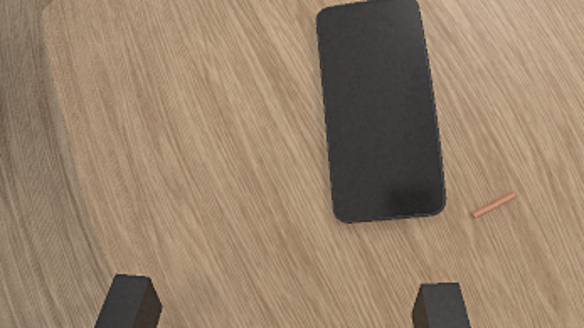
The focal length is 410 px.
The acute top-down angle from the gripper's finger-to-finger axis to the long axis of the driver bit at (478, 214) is 26 deg.
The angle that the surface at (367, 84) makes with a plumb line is 90 deg.
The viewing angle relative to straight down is 17 deg.
